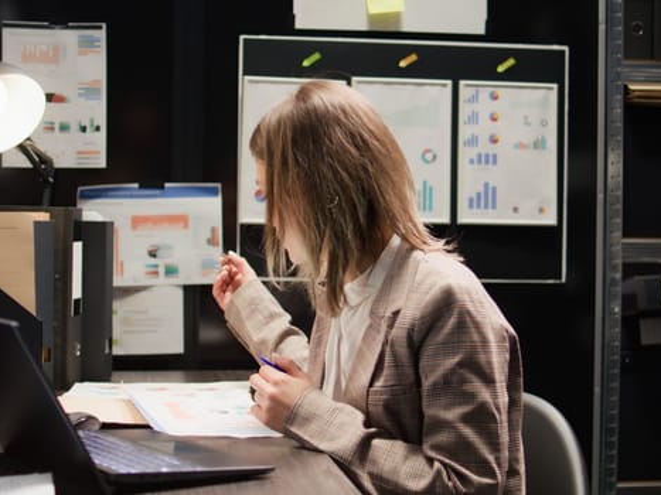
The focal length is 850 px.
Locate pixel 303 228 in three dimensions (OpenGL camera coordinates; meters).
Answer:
(-0.04, 0.03, -1.23)

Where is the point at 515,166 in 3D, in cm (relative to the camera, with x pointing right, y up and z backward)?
(49, 21, -224)

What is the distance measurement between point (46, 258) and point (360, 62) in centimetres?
108

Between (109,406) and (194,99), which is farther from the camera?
(194,99)

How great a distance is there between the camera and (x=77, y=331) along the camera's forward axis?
168 centimetres

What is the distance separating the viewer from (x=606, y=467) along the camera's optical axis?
2168 mm

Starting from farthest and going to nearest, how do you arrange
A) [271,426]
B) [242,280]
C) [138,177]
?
[138,177] > [242,280] > [271,426]

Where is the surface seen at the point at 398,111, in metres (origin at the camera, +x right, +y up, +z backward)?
(0.18, 0.35, -2.20)

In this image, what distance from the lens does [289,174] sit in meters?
1.23

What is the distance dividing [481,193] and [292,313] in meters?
0.59

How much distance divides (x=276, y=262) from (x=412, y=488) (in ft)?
3.74

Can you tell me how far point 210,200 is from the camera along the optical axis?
6.98ft

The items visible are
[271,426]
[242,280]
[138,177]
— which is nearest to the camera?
[271,426]

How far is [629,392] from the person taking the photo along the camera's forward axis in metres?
2.24

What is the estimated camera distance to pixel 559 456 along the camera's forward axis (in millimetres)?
1267

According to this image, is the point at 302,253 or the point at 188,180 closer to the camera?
the point at 302,253

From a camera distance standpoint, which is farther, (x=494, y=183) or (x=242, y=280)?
(x=494, y=183)

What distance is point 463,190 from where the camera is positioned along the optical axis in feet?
7.29

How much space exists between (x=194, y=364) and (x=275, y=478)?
1.21 meters

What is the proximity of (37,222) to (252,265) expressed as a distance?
86 centimetres

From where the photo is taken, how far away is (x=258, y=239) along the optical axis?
2161 millimetres

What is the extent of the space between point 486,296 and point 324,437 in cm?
29

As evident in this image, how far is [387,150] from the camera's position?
1.24m
